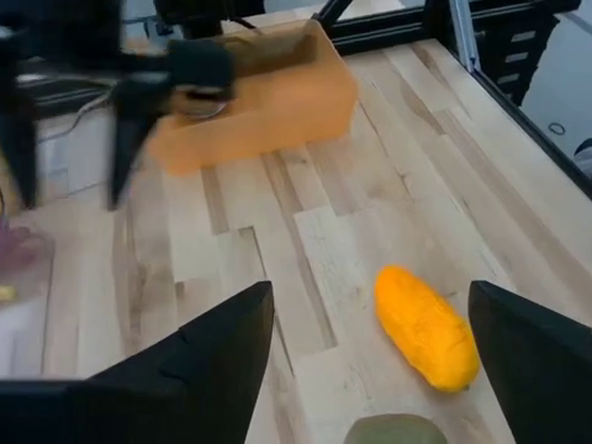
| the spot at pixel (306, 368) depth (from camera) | 13.3 inches |
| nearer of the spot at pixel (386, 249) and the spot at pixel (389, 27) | The spot at pixel (386, 249) |
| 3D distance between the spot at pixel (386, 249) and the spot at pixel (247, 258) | 5.6 inches |
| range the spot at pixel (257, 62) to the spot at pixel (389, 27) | 8.8 inches |
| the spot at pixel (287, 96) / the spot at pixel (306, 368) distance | 14.8 inches |
